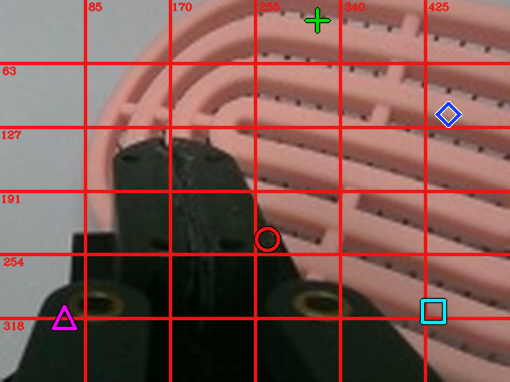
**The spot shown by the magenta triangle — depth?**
0.07m

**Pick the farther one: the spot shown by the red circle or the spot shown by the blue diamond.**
the spot shown by the blue diamond

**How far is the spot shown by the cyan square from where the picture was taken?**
0.10m

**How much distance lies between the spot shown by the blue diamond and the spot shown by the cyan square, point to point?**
0.03m

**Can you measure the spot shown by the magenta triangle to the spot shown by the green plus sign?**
0.10m

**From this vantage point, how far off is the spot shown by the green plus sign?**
0.14m

